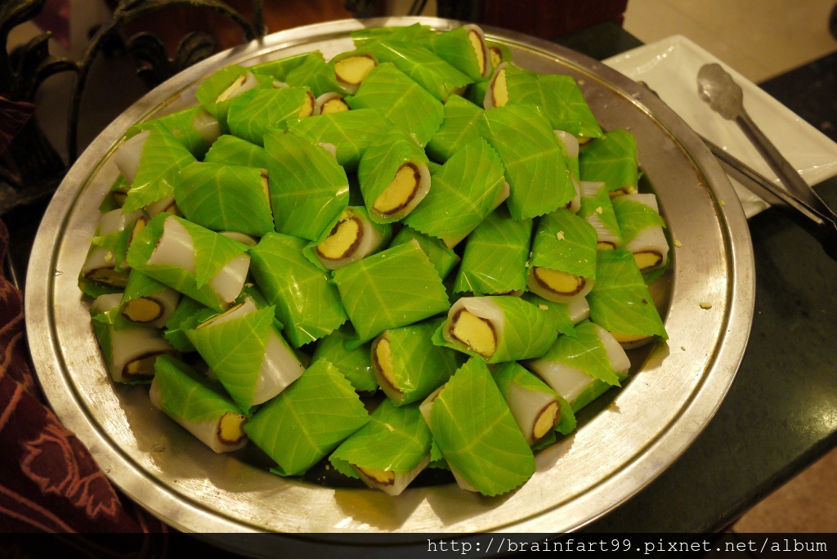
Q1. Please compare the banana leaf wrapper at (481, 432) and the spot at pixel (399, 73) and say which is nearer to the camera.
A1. The banana leaf wrapper at (481, 432).

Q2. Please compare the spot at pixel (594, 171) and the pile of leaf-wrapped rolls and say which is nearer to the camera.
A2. The pile of leaf-wrapped rolls.

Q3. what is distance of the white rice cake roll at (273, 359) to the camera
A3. 38.9cm.

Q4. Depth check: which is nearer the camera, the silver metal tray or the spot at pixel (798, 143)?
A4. The silver metal tray.

